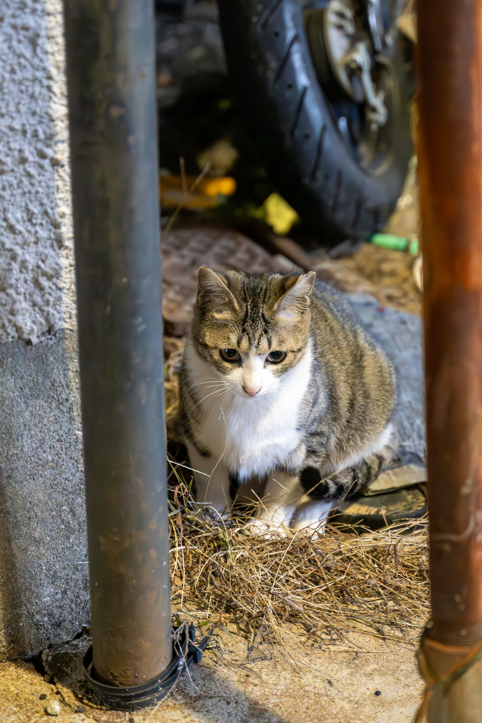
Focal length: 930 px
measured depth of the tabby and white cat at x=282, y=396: 998 mm
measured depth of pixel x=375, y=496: 1143 mm
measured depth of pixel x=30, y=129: 799 mm
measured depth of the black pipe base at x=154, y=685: 802 mm
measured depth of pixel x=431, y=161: 657 mm
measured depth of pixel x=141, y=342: 743 mm
